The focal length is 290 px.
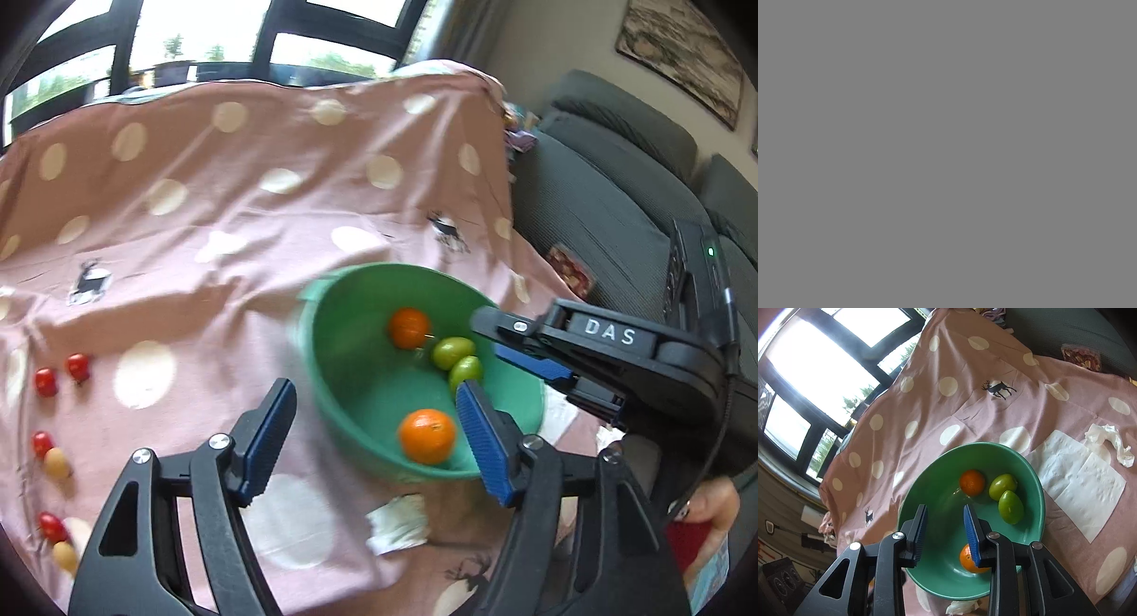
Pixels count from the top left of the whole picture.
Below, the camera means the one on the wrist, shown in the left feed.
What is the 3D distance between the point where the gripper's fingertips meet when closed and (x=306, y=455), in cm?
8.8

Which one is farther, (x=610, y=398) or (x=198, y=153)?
(x=198, y=153)

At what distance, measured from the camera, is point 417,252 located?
0.455m

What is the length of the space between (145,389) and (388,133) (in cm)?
57.1

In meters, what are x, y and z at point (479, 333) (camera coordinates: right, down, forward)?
(0.058, 0.013, 0.163)

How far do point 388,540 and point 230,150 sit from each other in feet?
1.835

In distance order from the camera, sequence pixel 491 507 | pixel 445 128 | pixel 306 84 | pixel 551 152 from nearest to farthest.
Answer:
pixel 491 507
pixel 445 128
pixel 551 152
pixel 306 84

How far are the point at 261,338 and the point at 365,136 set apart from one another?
0.461 metres

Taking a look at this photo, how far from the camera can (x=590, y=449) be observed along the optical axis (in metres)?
0.271

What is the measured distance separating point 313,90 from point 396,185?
280 millimetres

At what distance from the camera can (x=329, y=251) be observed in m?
0.382

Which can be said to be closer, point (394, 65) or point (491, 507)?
point (491, 507)

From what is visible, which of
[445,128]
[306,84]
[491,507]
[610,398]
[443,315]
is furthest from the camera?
[306,84]

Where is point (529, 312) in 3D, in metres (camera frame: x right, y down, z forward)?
(0.262, 0.004, 0.459)

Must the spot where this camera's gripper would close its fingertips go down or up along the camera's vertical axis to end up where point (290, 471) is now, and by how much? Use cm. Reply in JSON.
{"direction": "down", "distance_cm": 7.2}

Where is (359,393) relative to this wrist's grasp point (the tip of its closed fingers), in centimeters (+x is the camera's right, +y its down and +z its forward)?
(-1.8, 3.9, 12.0)

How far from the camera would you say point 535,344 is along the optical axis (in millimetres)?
126

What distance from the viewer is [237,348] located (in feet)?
0.733

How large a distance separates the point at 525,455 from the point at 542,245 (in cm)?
63.1

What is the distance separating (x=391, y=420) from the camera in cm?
24.0

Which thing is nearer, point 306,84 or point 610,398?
point 610,398

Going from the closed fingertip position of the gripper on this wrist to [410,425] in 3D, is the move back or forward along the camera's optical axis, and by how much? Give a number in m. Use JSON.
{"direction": "forward", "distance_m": 0.078}

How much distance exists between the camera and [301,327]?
19.0 cm

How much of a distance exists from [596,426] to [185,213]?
0.664m

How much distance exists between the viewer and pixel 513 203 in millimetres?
630

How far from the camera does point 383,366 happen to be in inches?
10.95

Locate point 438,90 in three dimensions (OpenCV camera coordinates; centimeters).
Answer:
(13.0, -48.3, 49.5)
